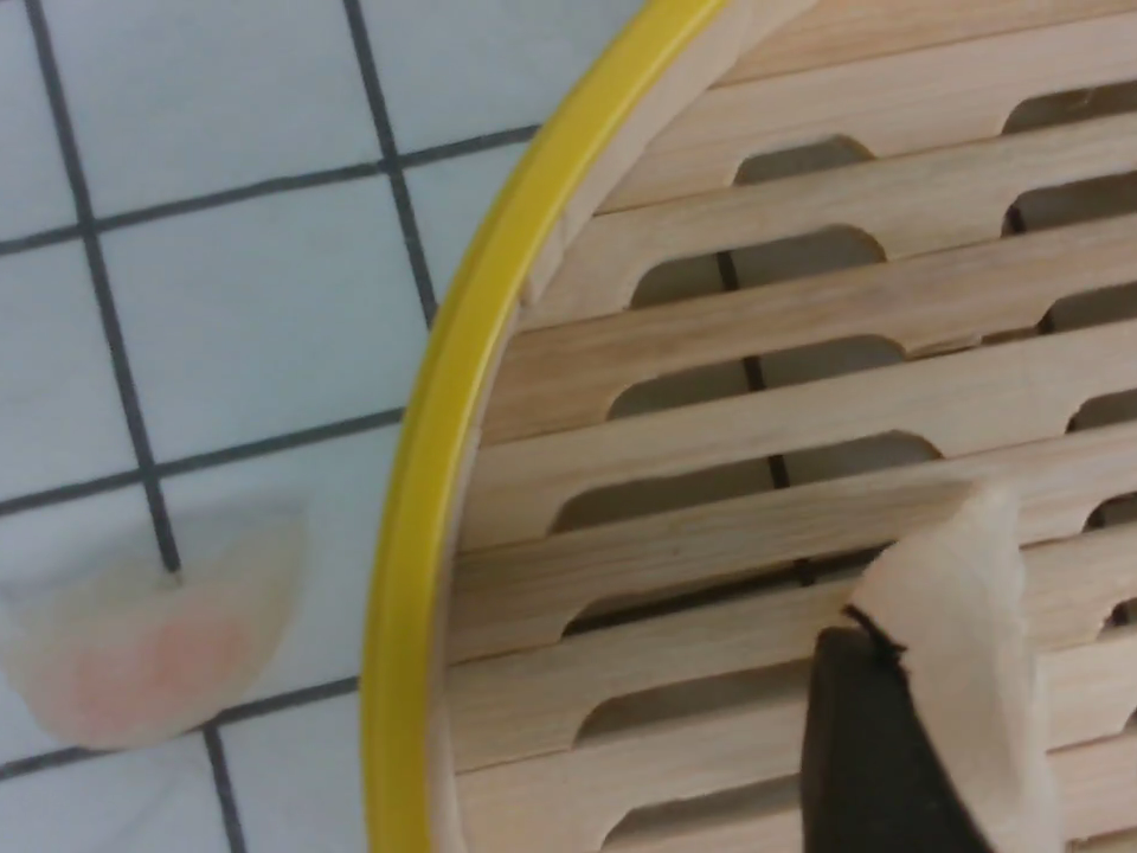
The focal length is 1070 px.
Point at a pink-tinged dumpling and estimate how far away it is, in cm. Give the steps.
Position in the image: (134, 647)
Edges: (11, 684), (293, 610)
Span in pixels = √((293 - 11)² + (684 - 610)²) = 292 px
Physical span ≈ 4.5 cm
Depth = focal length · physical span / span in pixels = 1070 · 4.5 / 292 = 16.5 cm
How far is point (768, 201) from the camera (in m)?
0.154
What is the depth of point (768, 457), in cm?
15.3
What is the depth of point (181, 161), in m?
0.181
